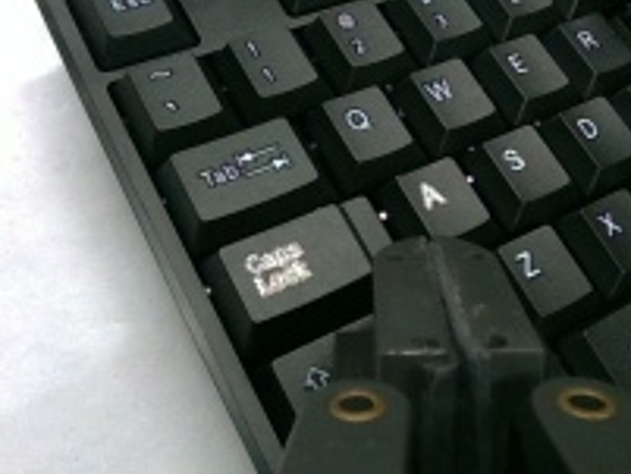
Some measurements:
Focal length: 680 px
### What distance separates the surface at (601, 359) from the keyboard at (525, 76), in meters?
0.058m

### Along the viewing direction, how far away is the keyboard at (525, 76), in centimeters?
13.3cm

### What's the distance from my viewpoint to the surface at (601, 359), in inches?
4.3in

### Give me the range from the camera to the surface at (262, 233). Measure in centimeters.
11.2cm

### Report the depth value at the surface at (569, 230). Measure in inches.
4.8in

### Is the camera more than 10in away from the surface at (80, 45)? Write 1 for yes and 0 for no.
0

